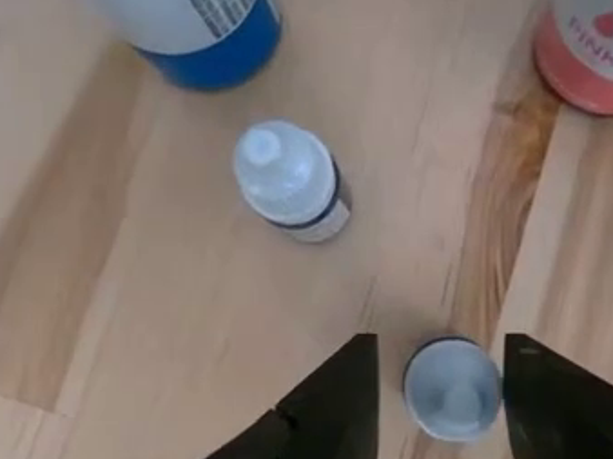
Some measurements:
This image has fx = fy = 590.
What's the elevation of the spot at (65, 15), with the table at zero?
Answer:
roughly 0.000 m
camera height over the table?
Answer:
roughly 0.137 m
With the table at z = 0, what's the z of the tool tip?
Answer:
roughly 0.027 m
